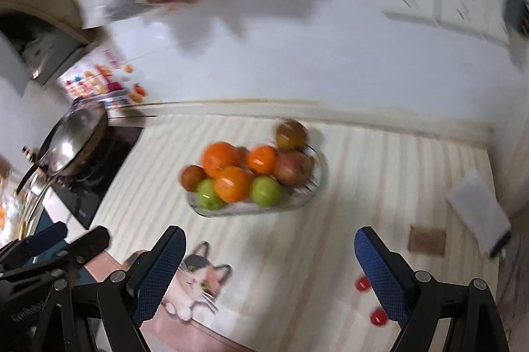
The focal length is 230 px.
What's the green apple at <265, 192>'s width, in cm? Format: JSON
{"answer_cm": 5.1}

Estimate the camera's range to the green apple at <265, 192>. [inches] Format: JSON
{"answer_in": 14.6}

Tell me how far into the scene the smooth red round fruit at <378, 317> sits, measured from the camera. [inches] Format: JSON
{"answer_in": 9.9}

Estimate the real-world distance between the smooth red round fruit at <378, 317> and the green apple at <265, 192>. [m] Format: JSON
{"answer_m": 0.271}

